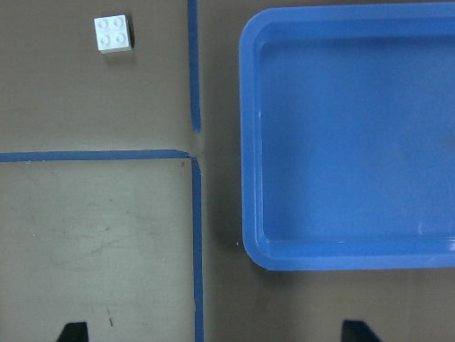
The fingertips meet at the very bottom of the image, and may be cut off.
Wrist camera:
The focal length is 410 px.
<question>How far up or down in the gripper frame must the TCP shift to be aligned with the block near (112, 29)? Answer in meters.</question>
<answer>0.179 meters up</answer>
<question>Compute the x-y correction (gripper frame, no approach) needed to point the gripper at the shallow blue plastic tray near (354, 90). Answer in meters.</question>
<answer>0.164 meters to the right and 0.118 meters up</answer>
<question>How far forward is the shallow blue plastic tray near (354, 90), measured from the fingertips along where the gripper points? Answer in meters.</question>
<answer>approx. 0.284 meters</answer>
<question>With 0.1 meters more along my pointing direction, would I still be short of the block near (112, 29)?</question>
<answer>yes</answer>
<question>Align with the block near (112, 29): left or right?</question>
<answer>left</answer>
